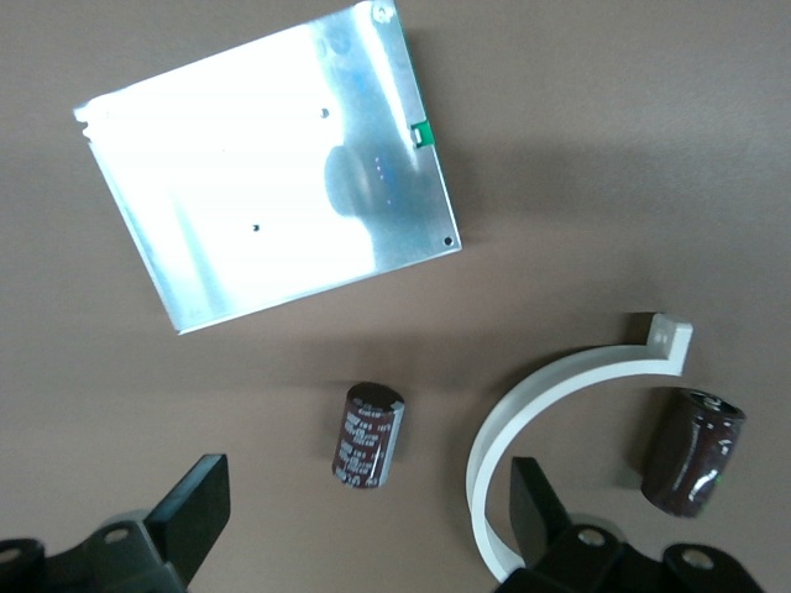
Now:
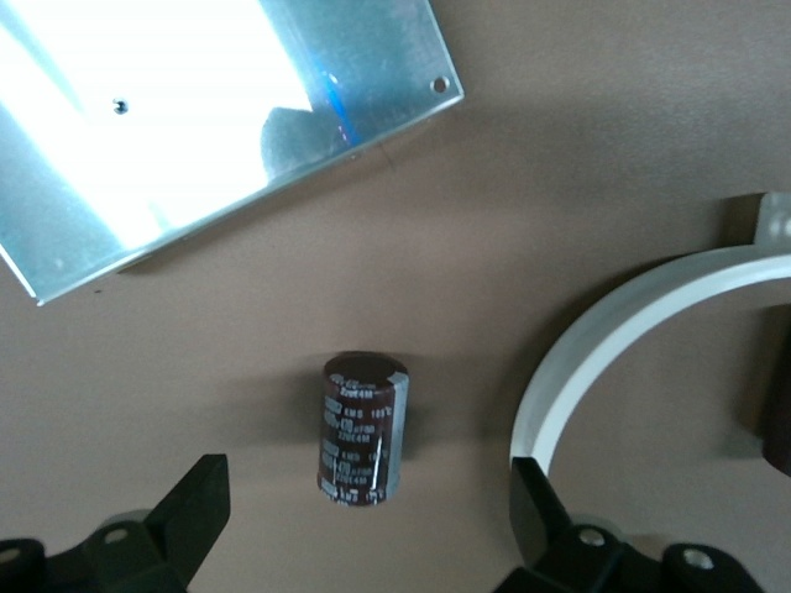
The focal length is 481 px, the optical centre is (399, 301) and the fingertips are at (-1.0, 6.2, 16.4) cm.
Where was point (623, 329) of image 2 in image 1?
[553, 390]
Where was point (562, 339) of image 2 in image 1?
[512, 391]
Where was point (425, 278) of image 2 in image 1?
[423, 340]
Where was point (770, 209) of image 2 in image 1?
[656, 325]
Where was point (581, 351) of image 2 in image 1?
[522, 402]
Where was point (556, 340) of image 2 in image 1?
[507, 392]
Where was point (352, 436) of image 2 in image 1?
[363, 441]
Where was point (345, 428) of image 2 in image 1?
[358, 435]
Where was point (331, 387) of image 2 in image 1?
[353, 406]
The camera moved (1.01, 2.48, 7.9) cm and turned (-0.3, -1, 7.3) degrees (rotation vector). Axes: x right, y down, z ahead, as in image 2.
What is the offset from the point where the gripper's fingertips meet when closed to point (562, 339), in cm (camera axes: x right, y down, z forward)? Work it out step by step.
Match in image 1: (512, 391)
Lens distortion: small
Without the rotation = (512, 391) rotated by (0.3, 1, -7.3) degrees = (531, 373)
Parallax in y = 373 − 339 = 34 px
Pixels from centre = 373 − 301 = 72 px
Depth = (focal length × move down − pixels from centre × move ahead) / parallax = (481 × 2.48 − 72 × 7.9) / 34 = (1192.88 − 568.8) / 34 = 624.08 / 34 = 18.4 cm
Right of the camera = (x − centre x) × depth / focal length = (562 − 399) × 18.4 / 481 = 6.2 cm
Down from the camera = (y − centre y) × depth / focal length = (339 − 301) × 18.4 / 481 = 1.5 cm
Offset = (right, down, depth) − fingertips = (6.2, 1.5, 18.4) − (-1.0, 6.2, 16.4) = (7.2, -4.7, 2.0) cm
Between the fingers? no
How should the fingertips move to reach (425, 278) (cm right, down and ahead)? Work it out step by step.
Match in image 1: (423, 340)
Lens distortion: small
Without the rotation = (423, 340) rotated by (0.3, 1, -7.3) degrees = (436, 334)
Parallax in y = 334 − 278 = 56 px
Pixels from centre = 334 − 301 = 33 px
Depth = (focal length × move down − pixels from centre × move ahead) / parallax = (481 × 2.48 − 33 × 7.9) / 56 = (1192.88 − 260.7) / 56 = 932.18 / 56 = 16.6 cm
Right of the camera = (x − centre x) × depth / focal length = (425 − 399) × 16.6 / 481 = 0.9 cm
Down from the camera = (y − centre y) × depth / focal length = (278 − 301) × 16.6 / 481 = -0.8 cm
Offset = (right, down, depth) − fingertips = (0.9, -0.8, 16.6) − (-1.0, 6.2, 16.4) = (1.9, -7.0, 0.2) cm
Between the fingers? no
